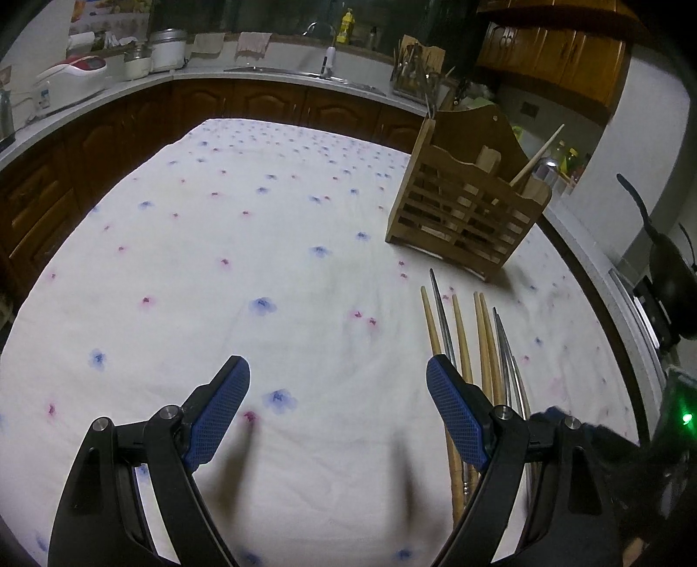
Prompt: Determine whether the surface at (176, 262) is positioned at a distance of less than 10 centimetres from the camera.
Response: No

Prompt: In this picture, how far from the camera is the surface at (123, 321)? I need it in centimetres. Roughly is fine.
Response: 15 centimetres

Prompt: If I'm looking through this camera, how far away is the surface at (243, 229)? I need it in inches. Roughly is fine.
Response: 10 inches

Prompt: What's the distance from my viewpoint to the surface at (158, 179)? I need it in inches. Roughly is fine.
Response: 11 inches

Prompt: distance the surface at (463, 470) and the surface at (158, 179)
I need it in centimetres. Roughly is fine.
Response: 43 centimetres

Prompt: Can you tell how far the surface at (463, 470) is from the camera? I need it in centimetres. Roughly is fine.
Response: 14 centimetres

